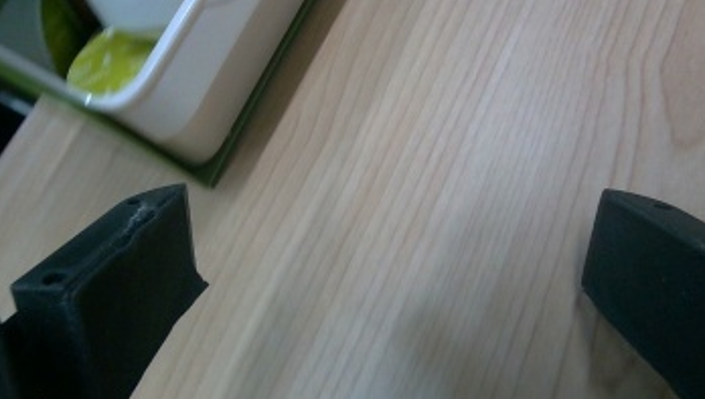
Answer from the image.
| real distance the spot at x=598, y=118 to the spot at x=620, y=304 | 57 mm |
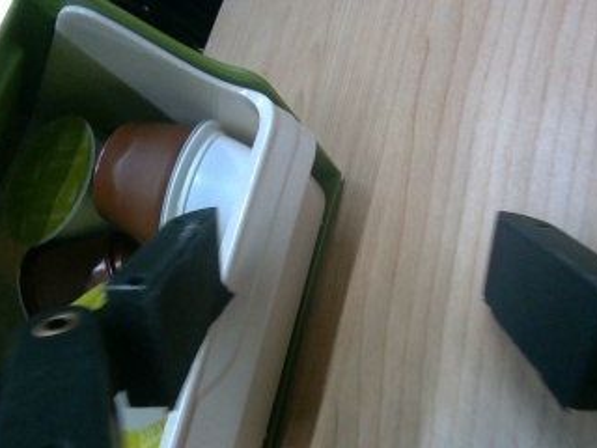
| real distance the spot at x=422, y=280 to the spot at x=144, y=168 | 100 mm |
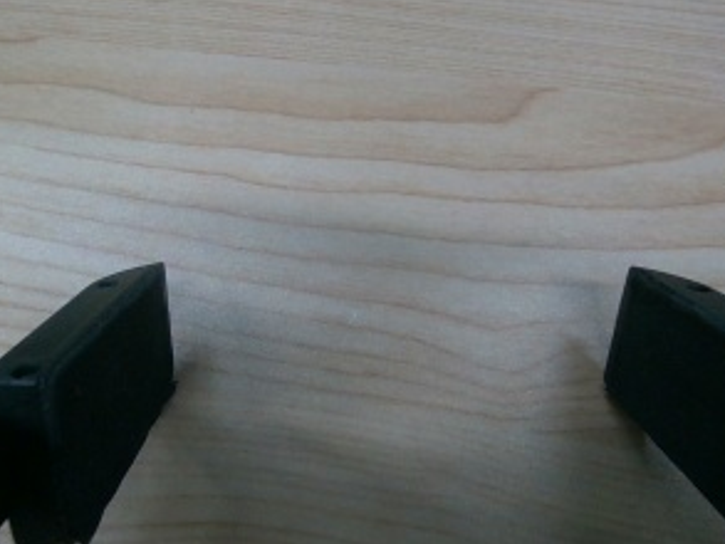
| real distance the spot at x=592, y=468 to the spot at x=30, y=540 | 86 mm |
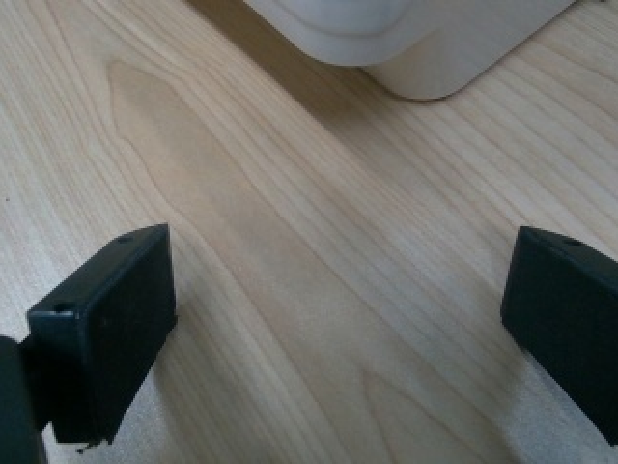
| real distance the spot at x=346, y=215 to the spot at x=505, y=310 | 45 mm |
